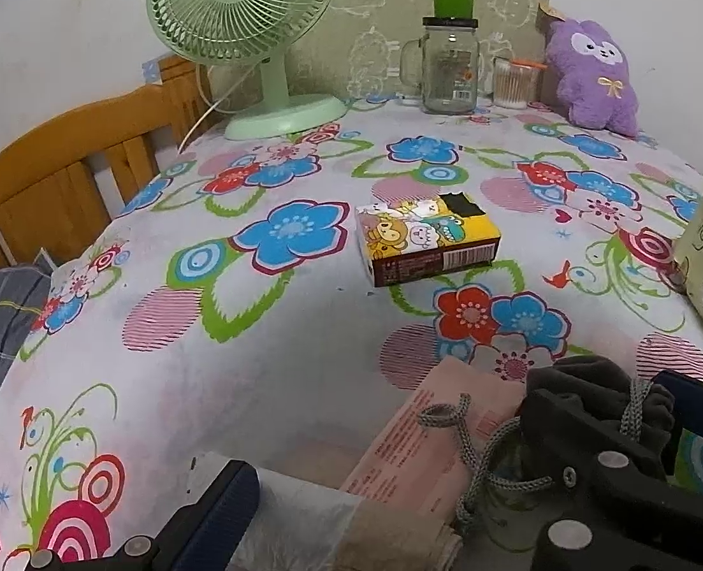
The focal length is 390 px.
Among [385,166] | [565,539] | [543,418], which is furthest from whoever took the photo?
[385,166]

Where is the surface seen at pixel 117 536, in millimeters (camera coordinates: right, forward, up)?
(-103, 117, -95)

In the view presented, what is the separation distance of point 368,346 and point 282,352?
42mm

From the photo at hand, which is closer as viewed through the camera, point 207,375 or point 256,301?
point 207,375

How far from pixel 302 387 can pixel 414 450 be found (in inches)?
2.40

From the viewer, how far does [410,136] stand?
0.414 metres

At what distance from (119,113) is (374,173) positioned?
0.556 meters

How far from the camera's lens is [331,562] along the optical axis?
9.4 cm

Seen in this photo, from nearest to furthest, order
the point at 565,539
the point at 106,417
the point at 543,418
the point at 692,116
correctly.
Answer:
the point at 565,539
the point at 543,418
the point at 106,417
the point at 692,116

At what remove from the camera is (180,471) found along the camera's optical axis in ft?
0.459

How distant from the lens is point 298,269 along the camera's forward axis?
235mm

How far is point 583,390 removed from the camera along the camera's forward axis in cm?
11.1

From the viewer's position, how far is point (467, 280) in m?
0.210

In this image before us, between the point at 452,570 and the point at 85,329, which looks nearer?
the point at 452,570

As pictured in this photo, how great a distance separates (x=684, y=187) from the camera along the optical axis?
31.6 centimetres

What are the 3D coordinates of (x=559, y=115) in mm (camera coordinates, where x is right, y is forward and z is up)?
(305, 510, 281)

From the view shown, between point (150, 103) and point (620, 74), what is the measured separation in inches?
29.37

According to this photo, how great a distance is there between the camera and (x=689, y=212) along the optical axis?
27.0 centimetres

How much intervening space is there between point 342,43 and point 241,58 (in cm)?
23.1

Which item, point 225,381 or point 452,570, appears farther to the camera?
point 225,381

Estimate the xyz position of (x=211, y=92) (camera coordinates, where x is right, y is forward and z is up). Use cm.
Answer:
(-25.2, 60.1, 34.5)

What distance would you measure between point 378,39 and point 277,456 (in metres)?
0.624

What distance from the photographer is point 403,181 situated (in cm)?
31.8
